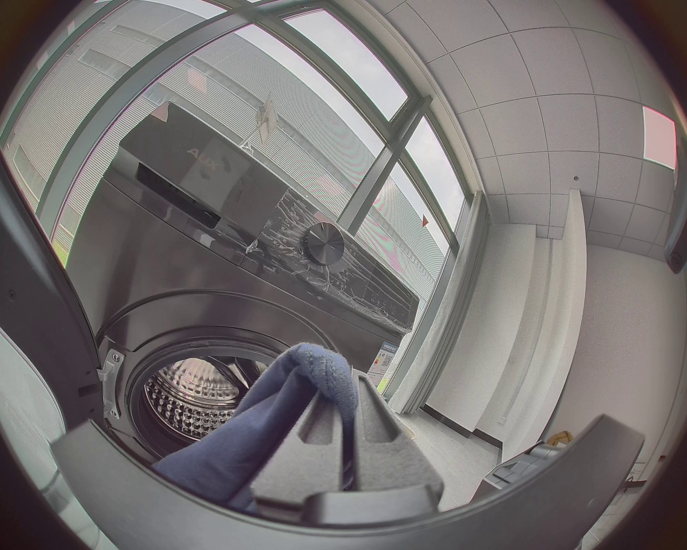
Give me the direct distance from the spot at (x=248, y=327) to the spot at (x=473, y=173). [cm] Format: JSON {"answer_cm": 272.7}
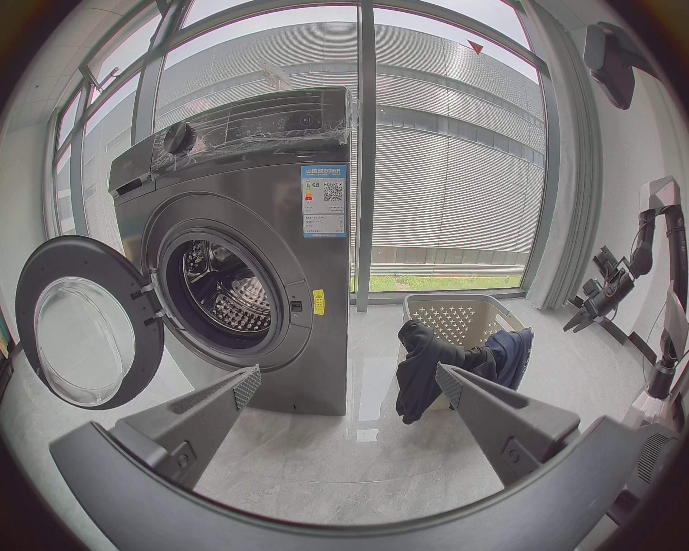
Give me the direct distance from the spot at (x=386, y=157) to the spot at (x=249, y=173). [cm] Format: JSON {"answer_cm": 90.0}
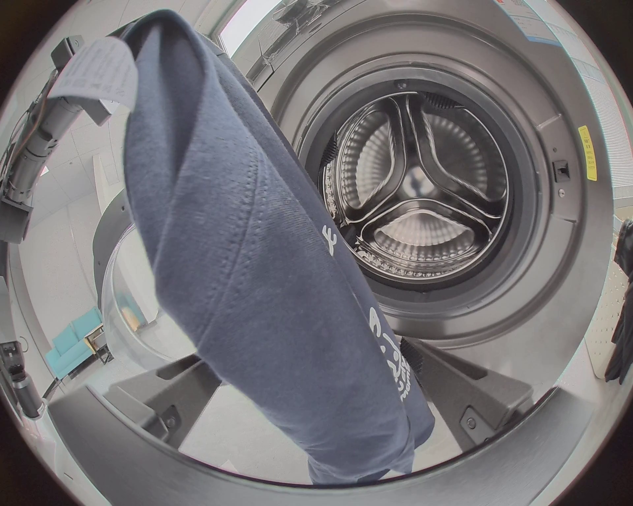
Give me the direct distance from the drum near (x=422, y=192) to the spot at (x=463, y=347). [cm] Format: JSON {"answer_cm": 35.9}
